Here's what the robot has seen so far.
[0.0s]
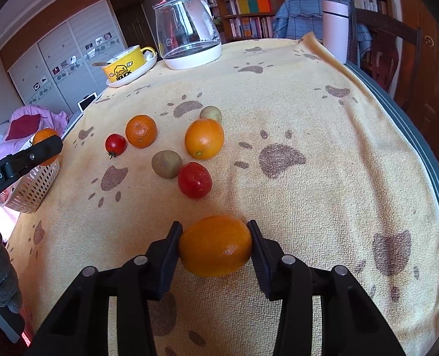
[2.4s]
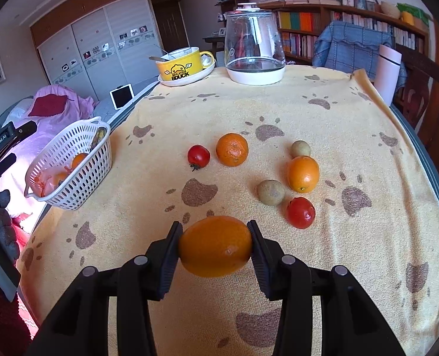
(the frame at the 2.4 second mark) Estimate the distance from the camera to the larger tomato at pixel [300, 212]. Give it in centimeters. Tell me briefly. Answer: Roughly 15.1 centimetres from the viewpoint.
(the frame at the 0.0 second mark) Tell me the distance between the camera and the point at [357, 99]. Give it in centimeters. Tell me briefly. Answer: I'd say 19.3 centimetres.
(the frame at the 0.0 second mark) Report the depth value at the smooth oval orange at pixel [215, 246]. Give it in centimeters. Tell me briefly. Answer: 9.1 centimetres or so.
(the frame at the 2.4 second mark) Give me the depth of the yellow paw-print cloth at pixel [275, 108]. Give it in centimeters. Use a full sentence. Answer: The camera is 29.9 centimetres from the yellow paw-print cloth at pixel [275, 108].
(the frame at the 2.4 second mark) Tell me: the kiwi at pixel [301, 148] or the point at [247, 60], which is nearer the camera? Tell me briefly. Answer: The kiwi at pixel [301, 148] is the nearer one.
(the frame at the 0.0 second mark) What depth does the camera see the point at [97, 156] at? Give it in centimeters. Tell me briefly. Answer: Its depth is about 23.3 centimetres.
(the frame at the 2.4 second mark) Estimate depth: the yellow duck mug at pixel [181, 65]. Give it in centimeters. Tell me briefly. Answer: 41.6 centimetres from the camera.
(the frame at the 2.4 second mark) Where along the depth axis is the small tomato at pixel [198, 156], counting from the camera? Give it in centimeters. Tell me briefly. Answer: Around 22.1 centimetres.
